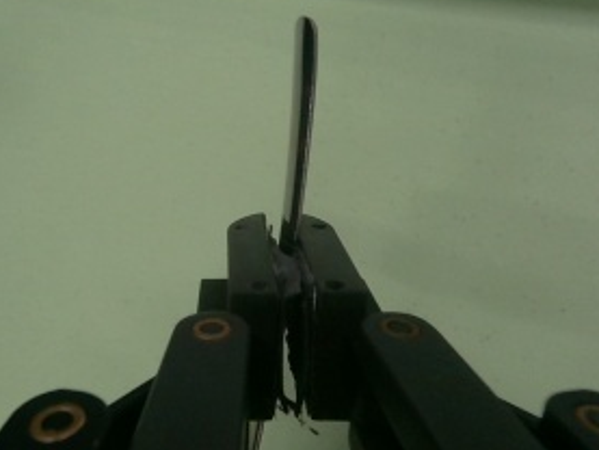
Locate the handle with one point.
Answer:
(301, 130)

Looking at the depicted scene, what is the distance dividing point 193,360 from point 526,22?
0.138m

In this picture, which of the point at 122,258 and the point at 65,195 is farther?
the point at 65,195

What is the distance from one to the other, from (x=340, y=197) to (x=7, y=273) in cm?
15.8

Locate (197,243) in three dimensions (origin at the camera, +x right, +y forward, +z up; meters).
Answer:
(-0.037, 0.169, -0.007)

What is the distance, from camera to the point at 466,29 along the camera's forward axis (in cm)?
15.2

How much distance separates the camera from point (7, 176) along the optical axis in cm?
21.8

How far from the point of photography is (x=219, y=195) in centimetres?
17.1

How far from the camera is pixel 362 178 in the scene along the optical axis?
0.501ft

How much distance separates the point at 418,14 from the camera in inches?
6.25

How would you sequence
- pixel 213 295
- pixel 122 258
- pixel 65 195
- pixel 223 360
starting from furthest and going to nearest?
pixel 65 195
pixel 122 258
pixel 213 295
pixel 223 360

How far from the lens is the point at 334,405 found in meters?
0.080

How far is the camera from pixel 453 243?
0.138 metres

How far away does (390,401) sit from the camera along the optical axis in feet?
0.208

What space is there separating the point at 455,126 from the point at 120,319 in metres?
0.135

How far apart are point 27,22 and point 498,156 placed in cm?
24.9

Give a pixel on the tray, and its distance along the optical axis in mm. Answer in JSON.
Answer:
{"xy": [50, 184], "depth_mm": 205}

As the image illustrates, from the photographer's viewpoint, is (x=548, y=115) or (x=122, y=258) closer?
(x=548, y=115)

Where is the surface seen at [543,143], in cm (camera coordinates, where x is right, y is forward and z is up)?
(6.5, 13.6, 2.2)
